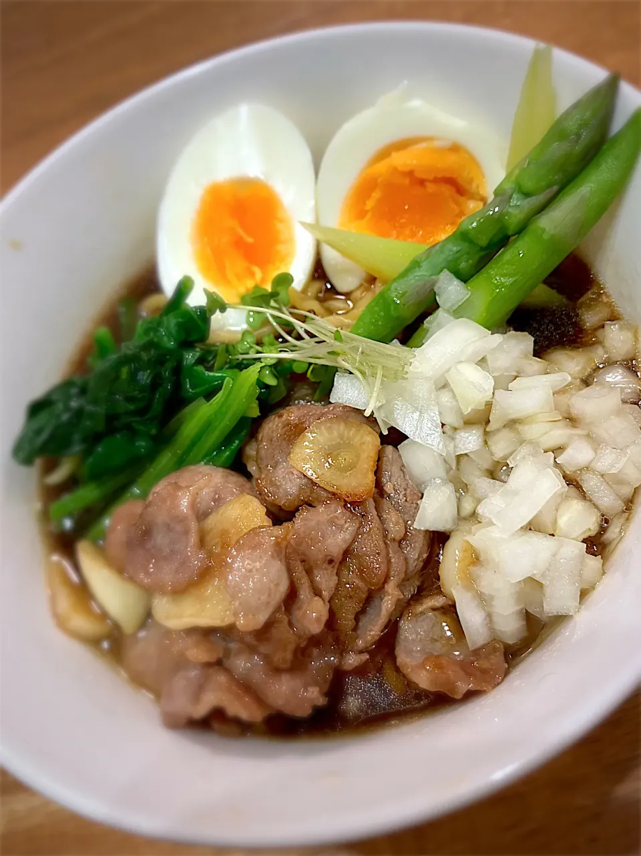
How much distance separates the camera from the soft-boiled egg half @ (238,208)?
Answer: I'd estimate 9.0 inches.
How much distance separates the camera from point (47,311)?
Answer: I'd estimate 8.9 inches.
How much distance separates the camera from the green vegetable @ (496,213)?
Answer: I'd estimate 7.7 inches.
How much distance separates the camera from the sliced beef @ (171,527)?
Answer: I'd estimate 7.3 inches.
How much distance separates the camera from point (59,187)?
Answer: I'd estimate 8.6 inches.
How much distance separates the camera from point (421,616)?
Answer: I'd estimate 7.3 inches.
